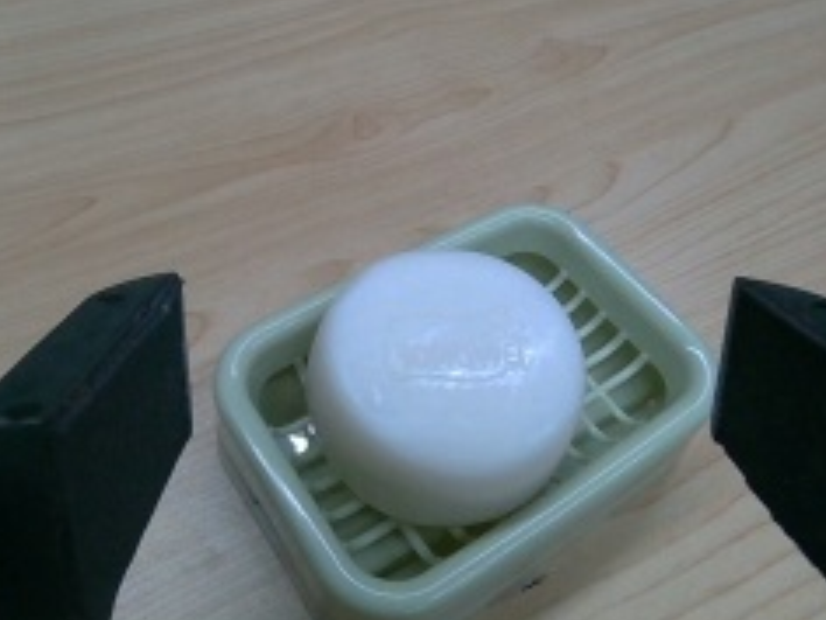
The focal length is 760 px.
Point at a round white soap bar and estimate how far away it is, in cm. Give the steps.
Position in the image: (446, 359)
Edge pixels: (309, 388), (582, 388)
Size in the image = 582 - 309 = 273 px
Actual size ≈ 6.3 cm
Depth = focal length · actual size / size in the image = 760 · 6.3 / 273 = 17.5 cm
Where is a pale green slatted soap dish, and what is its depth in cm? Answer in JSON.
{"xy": [397, 579], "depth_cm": 17.5}
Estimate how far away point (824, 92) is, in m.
0.338
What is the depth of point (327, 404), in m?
0.173
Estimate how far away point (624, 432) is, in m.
0.205
